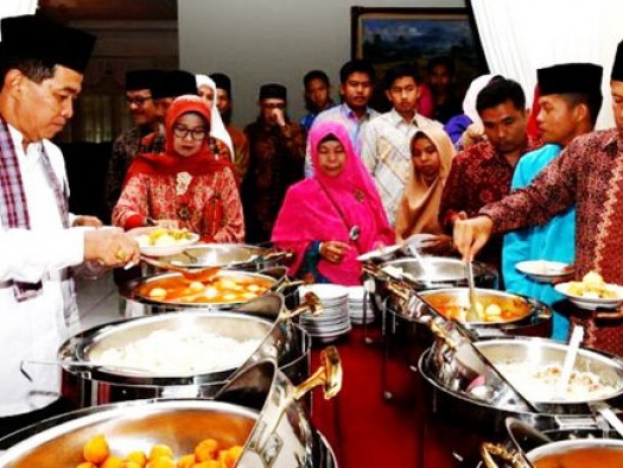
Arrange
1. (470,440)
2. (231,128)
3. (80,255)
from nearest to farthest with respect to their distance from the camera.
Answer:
1. (470,440)
2. (80,255)
3. (231,128)

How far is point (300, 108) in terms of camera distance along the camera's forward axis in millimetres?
6081

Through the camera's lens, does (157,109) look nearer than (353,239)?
No

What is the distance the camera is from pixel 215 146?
347 cm

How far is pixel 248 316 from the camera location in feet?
5.21

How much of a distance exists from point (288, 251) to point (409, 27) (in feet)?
12.6

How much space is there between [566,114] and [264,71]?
3.85 m

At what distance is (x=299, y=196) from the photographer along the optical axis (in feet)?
10.1

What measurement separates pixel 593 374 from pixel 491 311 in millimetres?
483

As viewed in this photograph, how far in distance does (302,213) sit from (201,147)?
494 millimetres

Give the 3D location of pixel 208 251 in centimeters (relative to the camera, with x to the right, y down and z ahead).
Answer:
(-35, 6, 247)

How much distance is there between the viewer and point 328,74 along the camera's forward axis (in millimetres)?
6002

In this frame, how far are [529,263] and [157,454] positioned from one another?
4.37 feet

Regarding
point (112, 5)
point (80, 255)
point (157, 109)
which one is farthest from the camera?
point (112, 5)

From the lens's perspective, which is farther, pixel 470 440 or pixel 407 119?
pixel 407 119

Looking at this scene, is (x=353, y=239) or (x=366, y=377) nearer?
(x=366, y=377)

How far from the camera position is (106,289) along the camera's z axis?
545cm

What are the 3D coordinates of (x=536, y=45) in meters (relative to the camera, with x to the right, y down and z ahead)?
(1.25, -1.04, 4.01)

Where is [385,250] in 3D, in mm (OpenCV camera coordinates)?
(237, 52, 2347)

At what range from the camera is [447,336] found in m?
1.22

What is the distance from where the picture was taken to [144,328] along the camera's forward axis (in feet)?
5.16

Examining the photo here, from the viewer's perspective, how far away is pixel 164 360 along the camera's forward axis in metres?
1.41

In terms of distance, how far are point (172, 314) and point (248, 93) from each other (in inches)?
180
